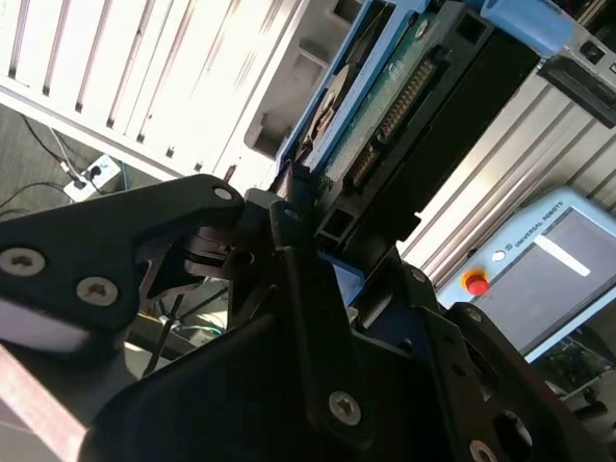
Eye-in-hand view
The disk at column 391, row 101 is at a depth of 11 cm.
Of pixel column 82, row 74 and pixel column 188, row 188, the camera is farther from pixel column 82, row 74.
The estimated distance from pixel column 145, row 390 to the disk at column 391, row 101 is 9 cm.
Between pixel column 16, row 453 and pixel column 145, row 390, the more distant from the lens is pixel column 16, row 453.
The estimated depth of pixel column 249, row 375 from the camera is 7 cm.
